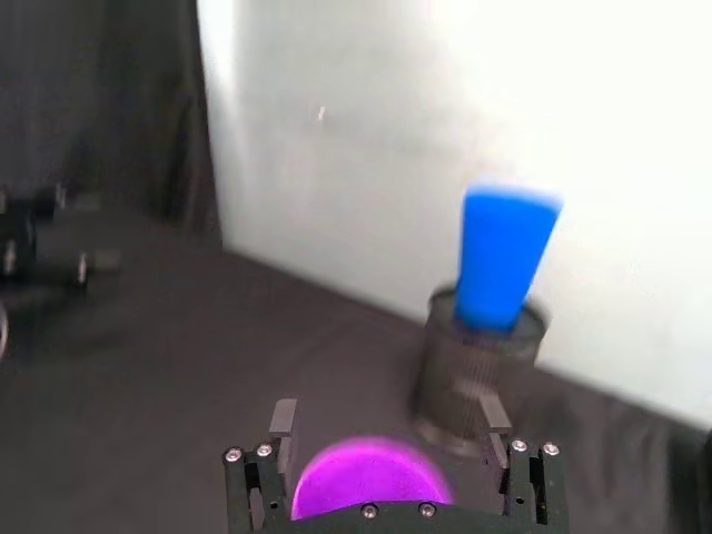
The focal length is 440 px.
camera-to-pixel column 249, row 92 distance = 92 centimeters.
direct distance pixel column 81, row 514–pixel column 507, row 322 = 28 centimeters.
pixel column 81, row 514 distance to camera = 24 centimeters.
